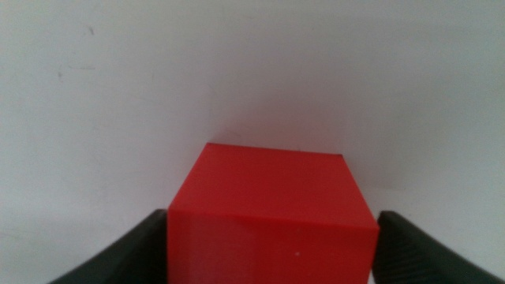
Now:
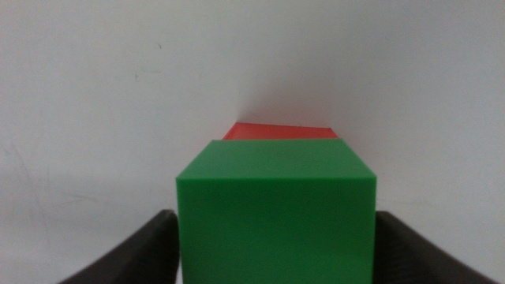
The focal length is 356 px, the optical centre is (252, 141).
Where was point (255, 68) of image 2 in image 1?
[234, 67]
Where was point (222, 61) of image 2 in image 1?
[185, 55]
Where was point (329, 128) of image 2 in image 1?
[339, 155]
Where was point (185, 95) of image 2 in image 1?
[132, 103]
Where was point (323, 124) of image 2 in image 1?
[330, 148]
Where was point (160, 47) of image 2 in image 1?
[92, 32]
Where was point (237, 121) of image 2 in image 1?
[209, 142]
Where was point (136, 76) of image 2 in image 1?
[59, 74]
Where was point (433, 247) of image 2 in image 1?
on the gripper
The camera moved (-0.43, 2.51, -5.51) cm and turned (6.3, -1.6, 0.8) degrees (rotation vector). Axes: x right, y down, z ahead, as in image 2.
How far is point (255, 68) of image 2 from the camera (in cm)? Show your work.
Match in image 1: (234, 67)
Lens distortion: small
Corrected for the turn = (234, 67) rotated by (-6.3, 1.6, -0.8) degrees = (243, 107)
Disparity in y = 107 - 68 = 39 px
Pixels from centre = 107 - 141 = -34 px
Depth = (focal length × move down - pixels from centre × move ahead) / disparity = (356 × 2.51 - (-34) × (-5.51)) / 39 = (893.56 - 187.34) / 39 = 706.22 / 39 = 18.1 cm
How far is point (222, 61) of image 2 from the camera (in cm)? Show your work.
Match in image 1: (185, 55)
Lens distortion: small
Corrected for the turn = (185, 55) rotated by (-6.3, 1.6, -0.8) degrees = (196, 97)
Disparity in y = 97 - 61 = 36 px
Pixels from centre = 97 - 141 = -44 px
Depth = (focal length × move down - pixels from centre × move ahead) / disparity = (356 × 2.51 - (-44) × (-5.51)) / 36 = (893.56 - 242.44) / 36 = 651.12 / 36 = 18.1 cm
